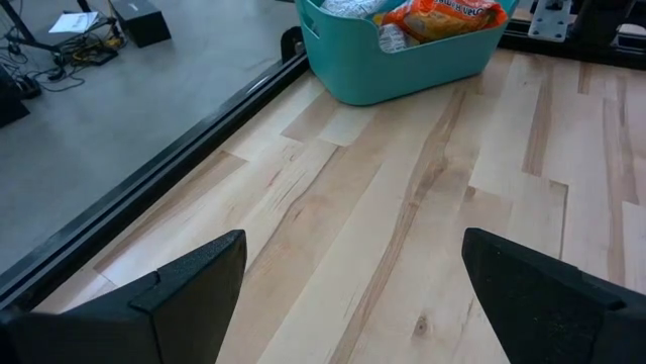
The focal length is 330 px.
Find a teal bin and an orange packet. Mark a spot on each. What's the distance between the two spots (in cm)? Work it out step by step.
Teal bin: pixel (366, 75), depth ≈ 38.2 cm
Orange packet: pixel (434, 19), depth ≈ 37.8 cm
Gap across the image ≈ 10.2 cm
Depth gap = 38.2 − 37.8 = 0.4 cm
Total distance = √(gap across the image² + depth gap²) = √(10.2² + 0.4²) = 10.2 cm
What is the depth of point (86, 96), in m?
2.184
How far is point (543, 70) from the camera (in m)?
0.467
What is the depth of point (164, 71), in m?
2.369
